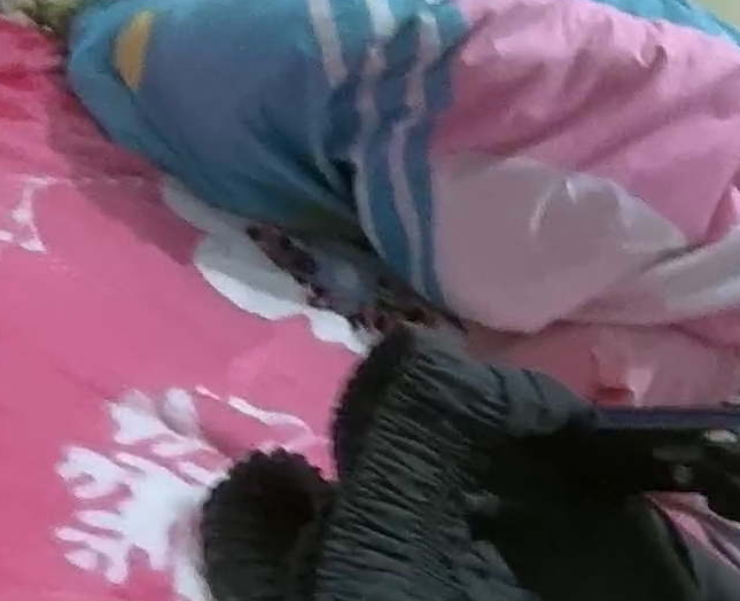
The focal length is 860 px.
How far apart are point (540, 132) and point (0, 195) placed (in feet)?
0.86

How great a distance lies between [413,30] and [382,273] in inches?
7.70

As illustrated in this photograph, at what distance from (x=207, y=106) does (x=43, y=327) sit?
18.9cm

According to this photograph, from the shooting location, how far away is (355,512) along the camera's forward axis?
18.4cm

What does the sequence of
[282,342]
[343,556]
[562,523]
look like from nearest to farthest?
[343,556] → [562,523] → [282,342]

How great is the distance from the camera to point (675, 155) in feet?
1.44

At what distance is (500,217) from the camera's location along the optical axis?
0.45m

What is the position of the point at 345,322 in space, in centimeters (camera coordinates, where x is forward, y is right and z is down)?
(46.8, -1.3, 1.2)

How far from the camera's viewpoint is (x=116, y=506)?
21.2 cm

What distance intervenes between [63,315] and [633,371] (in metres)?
0.31

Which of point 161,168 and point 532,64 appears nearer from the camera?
point 532,64

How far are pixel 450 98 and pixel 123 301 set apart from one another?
18.1 cm

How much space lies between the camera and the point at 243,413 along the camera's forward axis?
29.9cm

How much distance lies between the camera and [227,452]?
27.1 cm

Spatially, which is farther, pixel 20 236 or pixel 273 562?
pixel 20 236

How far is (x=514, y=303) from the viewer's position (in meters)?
0.47

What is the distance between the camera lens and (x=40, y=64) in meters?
0.56

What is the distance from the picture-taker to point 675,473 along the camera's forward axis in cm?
19.7

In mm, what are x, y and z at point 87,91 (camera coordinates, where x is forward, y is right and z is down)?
(521, -179, -139)

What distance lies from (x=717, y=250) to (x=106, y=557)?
36.1cm

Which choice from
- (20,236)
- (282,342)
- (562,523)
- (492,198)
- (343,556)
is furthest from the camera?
(492,198)

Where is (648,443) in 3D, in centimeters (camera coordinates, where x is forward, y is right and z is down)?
(20.2, 6.9, 3.4)
